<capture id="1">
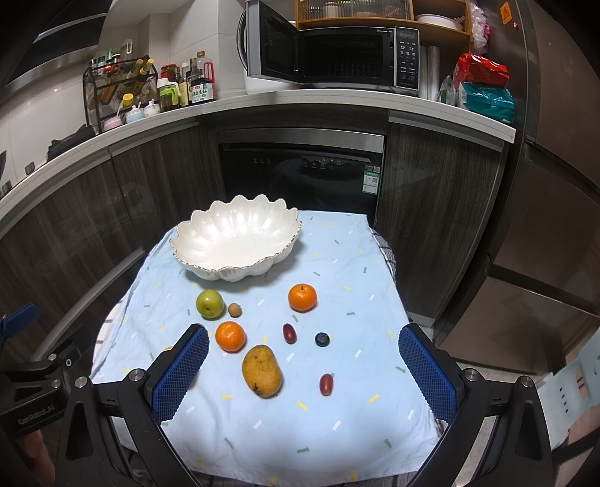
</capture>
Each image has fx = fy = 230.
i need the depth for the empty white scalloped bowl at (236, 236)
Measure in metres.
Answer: Approximately 0.545 m.
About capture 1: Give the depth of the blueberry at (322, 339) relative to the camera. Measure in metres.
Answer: Approximately 0.320 m.
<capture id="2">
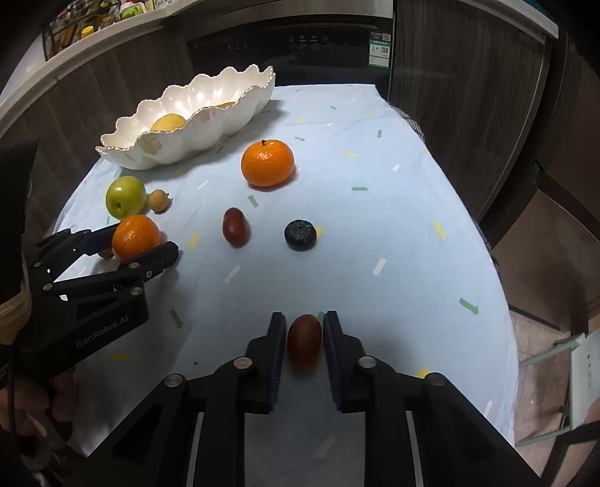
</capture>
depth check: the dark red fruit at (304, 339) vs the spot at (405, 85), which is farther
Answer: The spot at (405, 85).
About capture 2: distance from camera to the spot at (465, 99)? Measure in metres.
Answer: Approximately 0.299 m.
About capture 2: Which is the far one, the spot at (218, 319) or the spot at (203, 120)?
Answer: The spot at (203, 120).
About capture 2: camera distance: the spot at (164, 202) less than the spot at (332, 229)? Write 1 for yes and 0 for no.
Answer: 0
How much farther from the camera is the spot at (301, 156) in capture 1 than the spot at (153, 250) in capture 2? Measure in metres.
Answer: 0.509 m.
